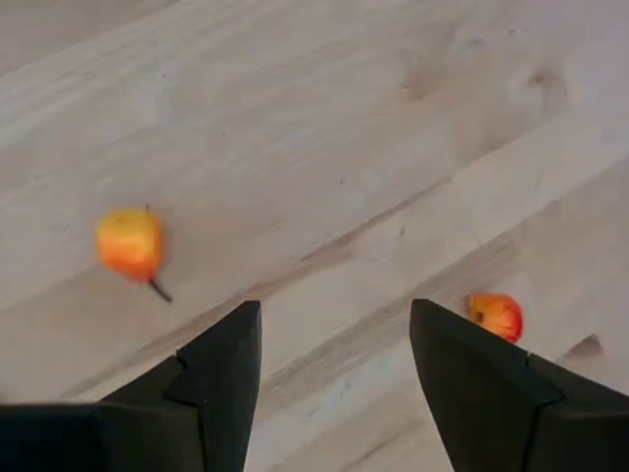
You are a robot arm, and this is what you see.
closest to lens, the small fruit at (129,244) or the spot at pixel (367,425): The small fruit at (129,244)
the spot at pixel (493,447) z distance from camera: 7 centimetres
greater camera distance (the spot at pixel (239,36), the spot at pixel (489,294)): The spot at pixel (489,294)
farthest of the spot at pixel (570,320) and the spot at pixel (302,251): The spot at pixel (570,320)
the spot at pixel (347,350) depth (from camera): 24 centimetres
Euclidean distance the small fruit at (129,244) to the spot at pixel (302,251): 9 centimetres
the spot at pixel (347,350) to the spot at pixel (493,447) straight line: 17 centimetres
